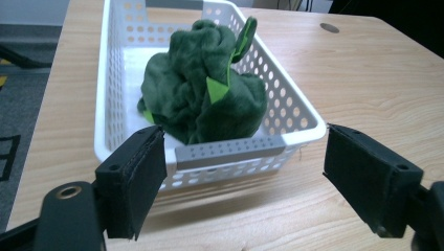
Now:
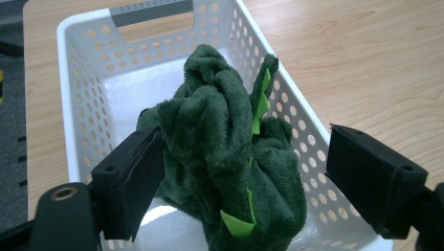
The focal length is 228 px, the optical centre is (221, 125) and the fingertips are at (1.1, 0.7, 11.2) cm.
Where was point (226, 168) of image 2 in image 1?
[215, 51]
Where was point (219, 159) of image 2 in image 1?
[211, 48]
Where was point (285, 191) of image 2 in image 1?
[253, 91]
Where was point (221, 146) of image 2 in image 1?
[213, 44]
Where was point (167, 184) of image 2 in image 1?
[164, 98]
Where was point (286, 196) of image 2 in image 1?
[253, 93]
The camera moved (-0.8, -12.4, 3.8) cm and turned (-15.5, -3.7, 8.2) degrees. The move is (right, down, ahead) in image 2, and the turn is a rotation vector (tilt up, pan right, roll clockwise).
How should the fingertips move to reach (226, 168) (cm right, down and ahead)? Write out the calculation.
In image 1: (215, 51)
Lens distortion: small
Without the rotation = (215, 51) rotated by (15.5, 3.7, -8.2) degrees = (213, -25)
Parallax in y = -25 - 168 = -193 px
Pixels from centre = -25 - 125 = -150 px
Depth = (focal length * move down - pixels from centre * move ahead) / parallax = (228 * (-12.4) - (-150) * 3.8) / (-193) = (-2827.2 - (-570)) / (-193) = -2257.2 / (-193) = 11.7 cm
Right of the camera = (x - centre x) * depth / focal length = (226 - 221) * 11.7 / 228 = 0.3 cm
Down from the camera = (y - centre y) * depth / focal length = (168 - 125) * 11.7 / 228 = 2.2 cm
From the fingertips = (right, down, depth) - fingertips = (0.3, 2.2, 11.7) - (1.1, 0.7, 11.2) = (-0.8, 1.5, 0.5) cm
Is that point where the fingertips would close? maybe
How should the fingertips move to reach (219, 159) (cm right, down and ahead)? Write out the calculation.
In image 1: (211, 48)
Lens distortion: small
Without the rotation = (211, 48) rotated by (15.5, 3.7, -8.2) degrees = (208, -28)
Parallax in y = -28 - 159 = -187 px
Pixels from centre = -28 - 125 = -153 px
Depth = (focal length * move down - pixels from centre * move ahead) / parallax = (228 * (-12.4) - (-153) * 3.8) / (-187) = (-2827.2 - (-581.4)) / (-187) = -2245.8 / (-187) = 12.0 cm
Right of the camera = (x - centre x) * depth / focal length = (219 - 221) * 12.0 / 228 = -0.1 cm
Down from the camera = (y - centre y) * depth / focal length = (159 - 125) * 12.0 / 228 = 1.8 cm
From the fingertips = (right, down, depth) - fingertips = (-0.1, 1.8, 12.0) - (1.1, 0.7, 11.2) = (-1.2, 1.1, 0.8) cm
Is that point where the fingertips would close? maybe
